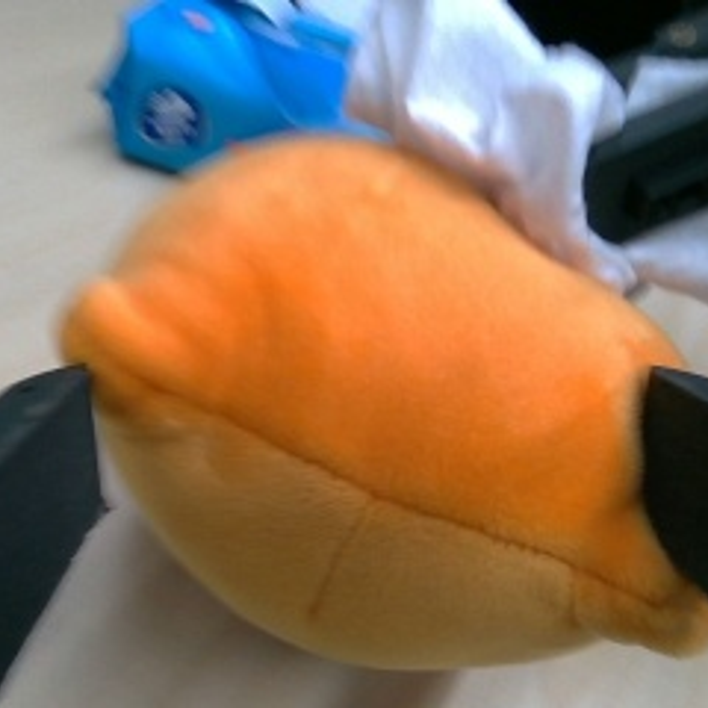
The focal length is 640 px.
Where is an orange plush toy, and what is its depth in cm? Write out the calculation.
Pixel: (376, 429)
Edge pixels: (126, 243), (704, 648)
Span in the image = √((704 − 126)² + (648 − 243)²) = 706 px
Actual span ≈ 10.3 cm
Distance = focal length × actual span ÷ span in the image = 640 × 10.3 ÷ 706 = 9.3 cm
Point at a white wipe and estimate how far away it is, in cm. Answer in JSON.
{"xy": [491, 101], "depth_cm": 10.5}
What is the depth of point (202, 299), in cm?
8.8
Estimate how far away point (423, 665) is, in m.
0.113
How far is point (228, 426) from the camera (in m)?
0.088
